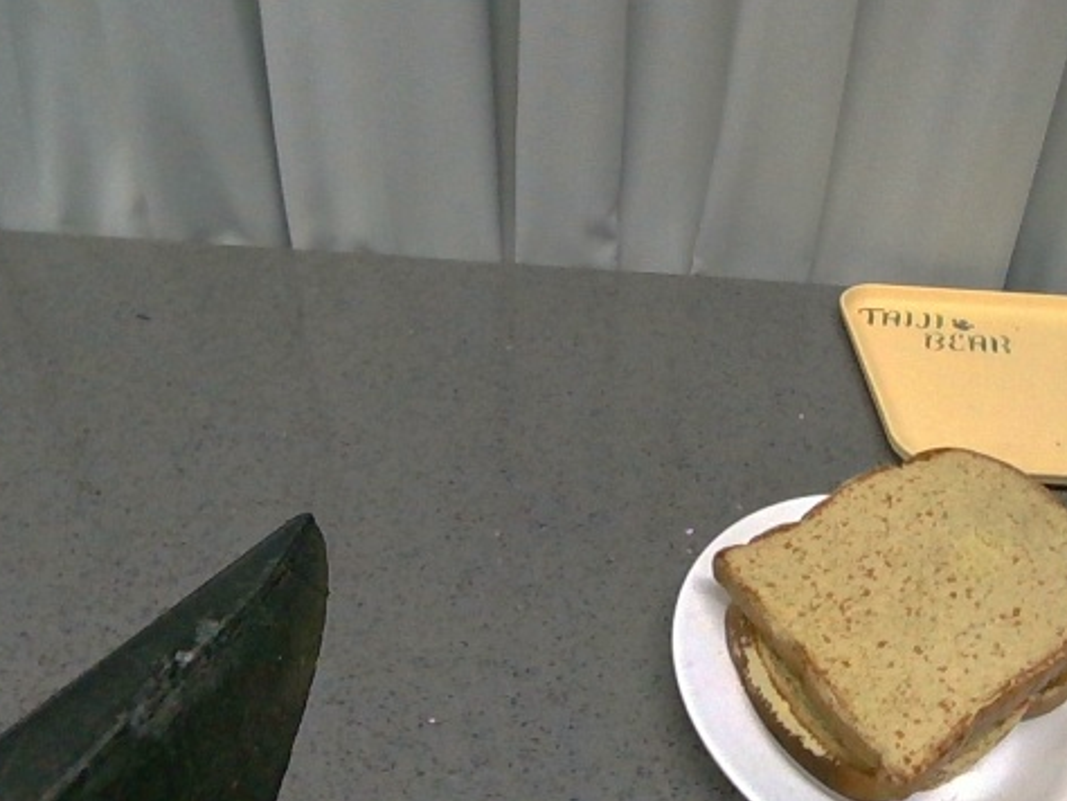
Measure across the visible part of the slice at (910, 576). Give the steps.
True span ≈ 11.8 cm
Edge pixels: (858, 480), (998, 736)
Apparent span = sqrt((998 - 858)^2 + (736 - 480)^2) = 292 px
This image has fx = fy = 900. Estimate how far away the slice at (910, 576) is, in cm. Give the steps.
Distance from the camera = focal length * true span / apparent span = 900 * 11.8 / 292 = 36.4 cm
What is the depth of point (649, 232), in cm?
72.2
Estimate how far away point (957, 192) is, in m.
0.68
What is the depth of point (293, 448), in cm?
52.8
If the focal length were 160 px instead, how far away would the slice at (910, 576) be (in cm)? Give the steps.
Distance from the camera = focal length * true span / apparent span = 160 * 11.8 / 292 = 6.5 cm
